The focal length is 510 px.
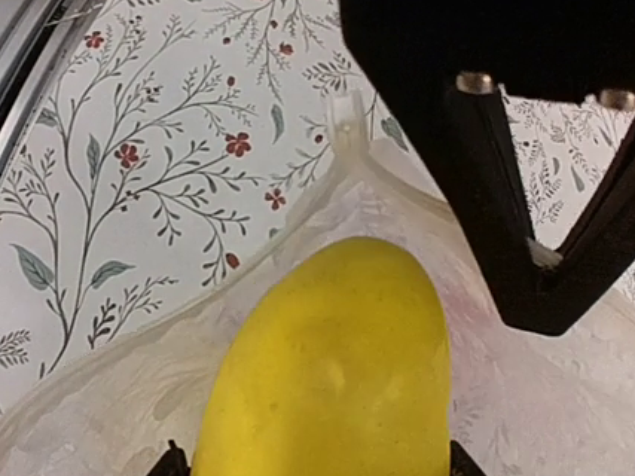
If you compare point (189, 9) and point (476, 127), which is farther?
point (189, 9)

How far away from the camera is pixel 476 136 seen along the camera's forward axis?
0.079 m

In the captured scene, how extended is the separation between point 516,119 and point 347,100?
0.678 ft

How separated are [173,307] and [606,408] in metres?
0.433

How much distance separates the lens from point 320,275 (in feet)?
0.289

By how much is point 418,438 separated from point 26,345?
9.89 inches

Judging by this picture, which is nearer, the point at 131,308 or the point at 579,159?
the point at 131,308

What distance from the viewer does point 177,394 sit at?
0.927 feet

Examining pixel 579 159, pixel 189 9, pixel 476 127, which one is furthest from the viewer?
pixel 579 159

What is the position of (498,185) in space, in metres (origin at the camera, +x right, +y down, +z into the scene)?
(0.032, -0.009, 0.086)

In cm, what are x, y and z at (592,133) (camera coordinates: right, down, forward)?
(34.3, -12.6, 55.8)

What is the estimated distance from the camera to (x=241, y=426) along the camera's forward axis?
75 millimetres

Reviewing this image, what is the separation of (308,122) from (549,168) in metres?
0.279

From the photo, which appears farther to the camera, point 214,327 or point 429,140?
point 214,327

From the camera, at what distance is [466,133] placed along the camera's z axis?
7.8cm

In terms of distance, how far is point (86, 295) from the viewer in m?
0.274

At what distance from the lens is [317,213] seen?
356 mm

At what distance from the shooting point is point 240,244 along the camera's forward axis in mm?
325

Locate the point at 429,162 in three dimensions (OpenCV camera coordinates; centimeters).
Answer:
(1.9, -1.3, 8.5)

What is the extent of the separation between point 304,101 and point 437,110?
1.028ft

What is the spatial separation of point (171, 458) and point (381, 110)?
14.21 inches

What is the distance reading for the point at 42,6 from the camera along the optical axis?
0.301 meters

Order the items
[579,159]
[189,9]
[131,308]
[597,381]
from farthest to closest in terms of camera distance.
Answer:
[579,159] → [597,381] → [189,9] → [131,308]
